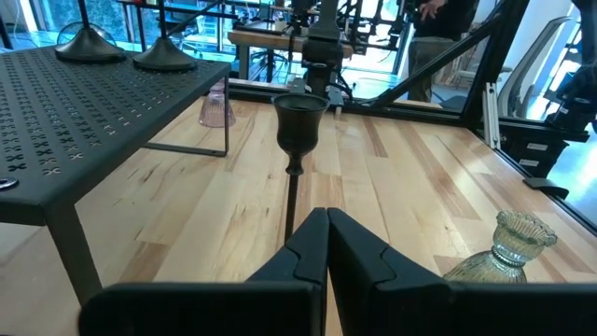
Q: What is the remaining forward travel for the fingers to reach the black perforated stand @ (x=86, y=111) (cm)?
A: Roughly 12.2 centimeters
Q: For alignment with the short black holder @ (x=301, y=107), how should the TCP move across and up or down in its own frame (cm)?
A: 1.0 centimeters to the left; 2.9 centimeters up
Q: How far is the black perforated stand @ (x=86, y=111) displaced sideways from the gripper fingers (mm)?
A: 166 millimeters to the left
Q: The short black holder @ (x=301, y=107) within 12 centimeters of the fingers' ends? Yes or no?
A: Yes
